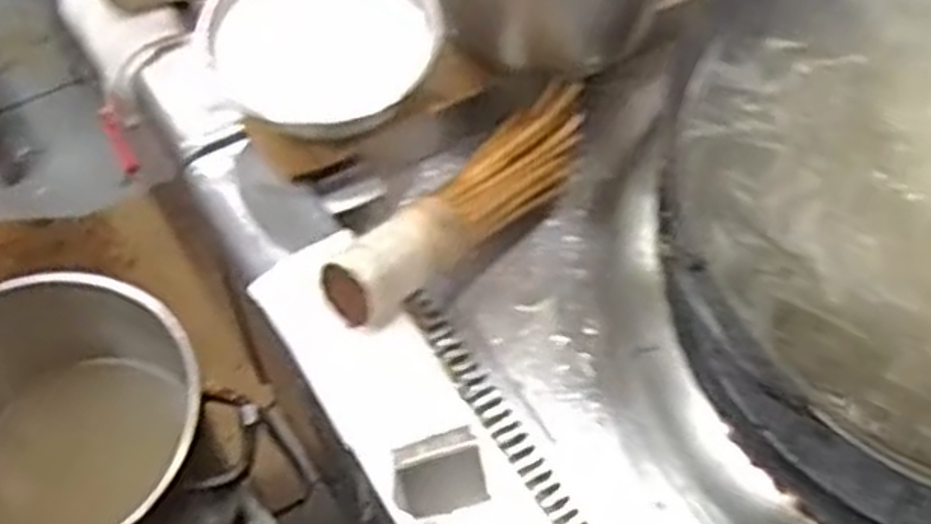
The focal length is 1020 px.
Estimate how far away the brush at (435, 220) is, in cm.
73.7
